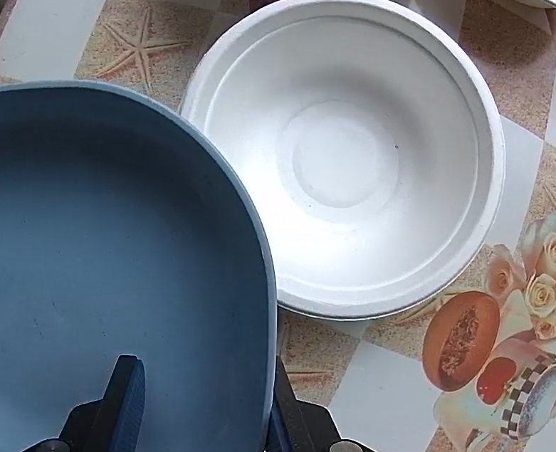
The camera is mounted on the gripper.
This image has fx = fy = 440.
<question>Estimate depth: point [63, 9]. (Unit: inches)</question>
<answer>8.0</answer>
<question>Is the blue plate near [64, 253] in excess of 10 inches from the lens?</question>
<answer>no</answer>
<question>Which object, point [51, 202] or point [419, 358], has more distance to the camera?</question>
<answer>point [419, 358]</answer>
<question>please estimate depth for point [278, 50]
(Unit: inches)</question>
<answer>7.1</answer>
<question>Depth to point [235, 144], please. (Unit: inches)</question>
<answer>7.7</answer>
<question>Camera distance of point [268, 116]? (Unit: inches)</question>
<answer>7.9</answer>
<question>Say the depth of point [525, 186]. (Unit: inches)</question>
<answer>7.9</answer>
